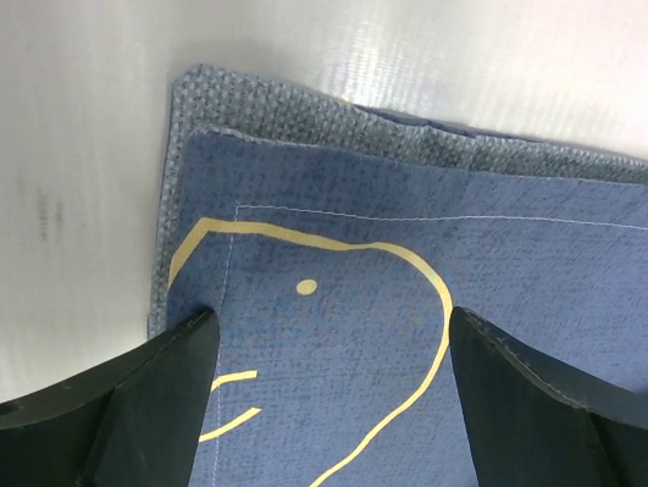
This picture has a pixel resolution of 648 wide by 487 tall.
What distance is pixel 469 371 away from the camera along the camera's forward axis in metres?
0.124

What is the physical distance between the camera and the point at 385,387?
18.3cm

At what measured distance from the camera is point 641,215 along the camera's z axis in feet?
0.572

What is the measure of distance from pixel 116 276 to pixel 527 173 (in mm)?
126

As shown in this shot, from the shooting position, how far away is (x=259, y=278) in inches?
5.50

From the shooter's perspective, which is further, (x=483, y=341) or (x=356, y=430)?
(x=356, y=430)

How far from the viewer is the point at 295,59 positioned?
0.369ft

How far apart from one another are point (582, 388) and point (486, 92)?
0.083m

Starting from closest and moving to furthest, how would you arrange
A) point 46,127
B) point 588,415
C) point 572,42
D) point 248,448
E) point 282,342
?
1. point 588,415
2. point 46,127
3. point 572,42
4. point 282,342
5. point 248,448

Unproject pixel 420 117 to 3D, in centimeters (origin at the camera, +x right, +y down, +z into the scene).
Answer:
(2.6, -3.4, 12.9)

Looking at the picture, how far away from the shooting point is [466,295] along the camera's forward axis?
0.170m

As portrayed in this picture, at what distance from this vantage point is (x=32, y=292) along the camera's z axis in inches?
4.84

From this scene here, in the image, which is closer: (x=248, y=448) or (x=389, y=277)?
(x=389, y=277)

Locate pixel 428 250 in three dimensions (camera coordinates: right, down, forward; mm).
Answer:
(34, 2, 154)

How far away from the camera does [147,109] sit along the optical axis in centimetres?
10.9

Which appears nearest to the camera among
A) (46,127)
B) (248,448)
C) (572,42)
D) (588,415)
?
(588,415)

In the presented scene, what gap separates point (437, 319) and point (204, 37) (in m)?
0.120

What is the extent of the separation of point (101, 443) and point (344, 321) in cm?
9.4

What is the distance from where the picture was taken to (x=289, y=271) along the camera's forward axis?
0.142 meters

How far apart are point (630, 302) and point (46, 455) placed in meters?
0.218

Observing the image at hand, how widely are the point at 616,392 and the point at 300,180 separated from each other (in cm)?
8.5

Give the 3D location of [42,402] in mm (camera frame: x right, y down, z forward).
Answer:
(-46, 26, 77)

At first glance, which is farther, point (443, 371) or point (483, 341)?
point (443, 371)
